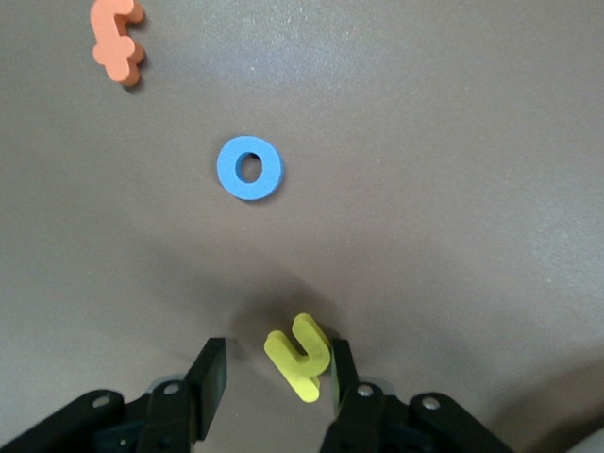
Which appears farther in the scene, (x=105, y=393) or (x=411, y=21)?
(x=411, y=21)

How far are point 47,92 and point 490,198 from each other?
0.607ft

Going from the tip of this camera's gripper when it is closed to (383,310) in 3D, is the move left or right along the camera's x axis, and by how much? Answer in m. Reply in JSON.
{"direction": "right", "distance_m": 0.044}

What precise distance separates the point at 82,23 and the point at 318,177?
0.368ft

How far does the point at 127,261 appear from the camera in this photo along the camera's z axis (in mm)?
159

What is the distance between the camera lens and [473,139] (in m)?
0.141

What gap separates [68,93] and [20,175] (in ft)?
0.137

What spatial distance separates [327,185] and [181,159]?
6.1 centimetres

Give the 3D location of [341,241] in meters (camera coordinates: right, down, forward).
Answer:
(0.015, 0.005, 0.151)

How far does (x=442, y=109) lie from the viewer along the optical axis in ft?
0.459

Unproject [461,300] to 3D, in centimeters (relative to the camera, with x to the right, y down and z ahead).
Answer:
(6.5, 3.0, 15.1)

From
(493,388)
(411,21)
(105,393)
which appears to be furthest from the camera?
(493,388)

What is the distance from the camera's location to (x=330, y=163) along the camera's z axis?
0.146 meters

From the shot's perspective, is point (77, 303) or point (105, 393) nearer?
point (105, 393)

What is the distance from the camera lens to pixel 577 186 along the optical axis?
5.55 inches

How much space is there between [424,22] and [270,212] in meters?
0.093

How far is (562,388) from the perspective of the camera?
0.504 feet

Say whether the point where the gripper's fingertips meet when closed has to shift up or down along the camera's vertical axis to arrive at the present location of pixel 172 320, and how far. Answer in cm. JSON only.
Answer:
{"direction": "up", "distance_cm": 1.9}

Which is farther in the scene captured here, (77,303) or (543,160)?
(77,303)

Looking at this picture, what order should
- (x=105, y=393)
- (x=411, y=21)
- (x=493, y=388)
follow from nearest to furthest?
(x=105, y=393) < (x=411, y=21) < (x=493, y=388)

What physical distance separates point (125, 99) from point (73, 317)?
10.0 centimetres

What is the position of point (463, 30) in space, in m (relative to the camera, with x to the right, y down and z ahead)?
(0.060, -0.074, 0.135)

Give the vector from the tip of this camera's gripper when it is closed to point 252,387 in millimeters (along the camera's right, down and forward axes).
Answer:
(-13, 12, 1)

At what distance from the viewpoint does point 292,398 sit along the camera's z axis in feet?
0.538

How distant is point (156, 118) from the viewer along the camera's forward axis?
0.485 feet

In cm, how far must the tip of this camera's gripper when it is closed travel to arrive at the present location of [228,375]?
2.4

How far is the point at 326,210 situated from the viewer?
14.9 centimetres
